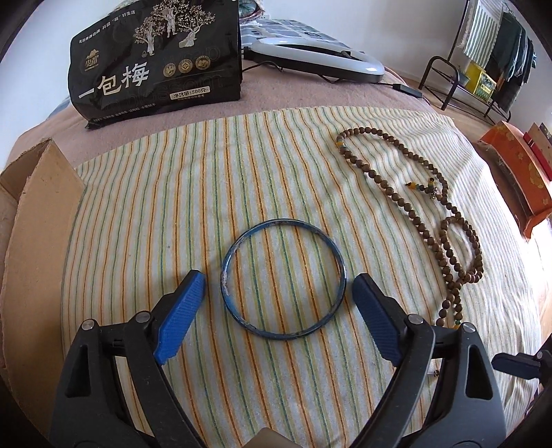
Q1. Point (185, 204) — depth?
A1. 13.3 centimetres.

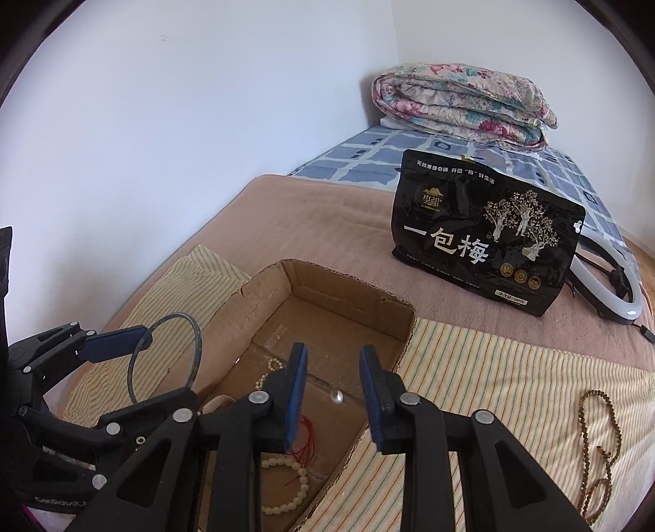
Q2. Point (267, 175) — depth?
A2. 56.4 centimetres.

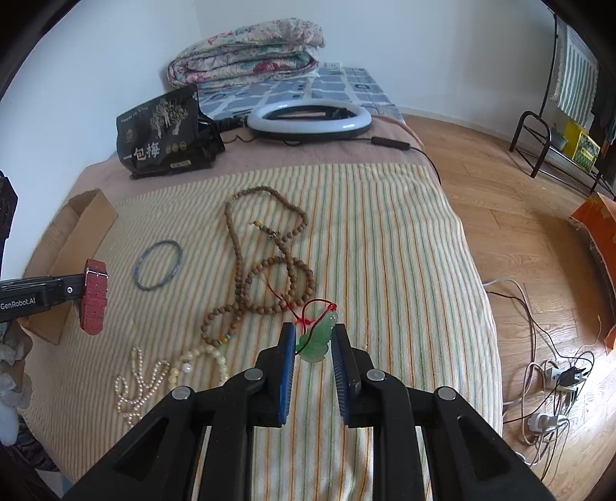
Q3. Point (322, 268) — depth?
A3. 22.1 centimetres.

